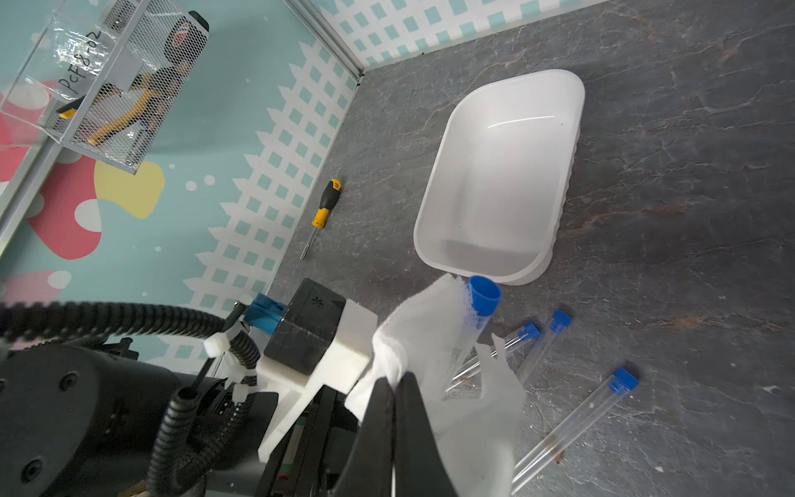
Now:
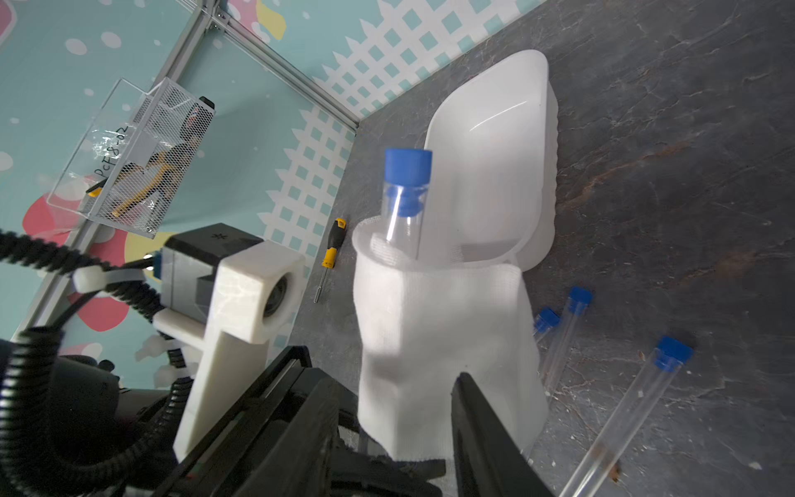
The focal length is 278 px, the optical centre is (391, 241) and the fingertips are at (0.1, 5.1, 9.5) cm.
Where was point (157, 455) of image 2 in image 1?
[232, 444]
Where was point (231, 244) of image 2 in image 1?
[330, 311]
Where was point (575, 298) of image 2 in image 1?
[557, 320]
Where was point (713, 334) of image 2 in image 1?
[657, 372]
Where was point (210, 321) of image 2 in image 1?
[314, 376]
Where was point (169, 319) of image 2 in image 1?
[272, 367]
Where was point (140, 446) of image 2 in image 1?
[222, 440]
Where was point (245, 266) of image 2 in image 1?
[353, 344]
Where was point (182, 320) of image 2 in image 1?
[283, 369]
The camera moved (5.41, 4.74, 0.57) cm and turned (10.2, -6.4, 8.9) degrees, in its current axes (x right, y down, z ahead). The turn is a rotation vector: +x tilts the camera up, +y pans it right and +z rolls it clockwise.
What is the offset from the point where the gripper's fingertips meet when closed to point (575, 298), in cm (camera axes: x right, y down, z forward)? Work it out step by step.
In image 1: (557, 320)
Lens distortion: small
Corrected for the turn = (557, 320) rotated by (-10.2, 6.4, -8.9) degrees = (632, 352)
Parallax in x = 632 - 575 = 57 px
Pixels from centre = 632 - 391 = 241 px
Depth = (focal length × move right - pixels from centre × move ahead) / parallax = (278 × 5.41 - 241 × 0.57) / 57 = (1503.98 - 137.37) / 57 = 1366.61 / 57 = 24.0 cm
Right of the camera ≈ 16.0 cm
Down from the camera ≈ 4.6 cm
From the fingertips = (right, down, depth) - fingertips = (16.0, 4.6, 24.0) - (0.1, 5.1, 9.5) = (15.9, -0.5, 14.5) cm
Between the fingers? no
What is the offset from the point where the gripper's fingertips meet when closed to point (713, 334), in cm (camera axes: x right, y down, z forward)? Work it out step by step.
In image 1: (657, 372)
Lens distortion: small
Corrected for the turn = (657, 372) rotated by (-10.2, 6.4, -8.9) degrees = (785, 404)
Parallax in x = 785 - 713 = 72 px
Pixels from centre = 785 - 391 = 394 px
Depth = (focal length × move right - pixels from centre × move ahead) / parallax = (278 × 5.41 - 394 × 0.57) / 72 = (1503.98 - 224.58) / 72 = 1279.4 / 72 = 17.8 cm
Right of the camera ≈ 20.7 cm
Down from the camera ≈ 5.6 cm
From the fingertips = (right, down, depth) - fingertips = (20.7, 5.6, 17.8) - (0.1, 5.1, 9.5) = (20.6, 0.5, 8.3) cm
Between the fingers? no
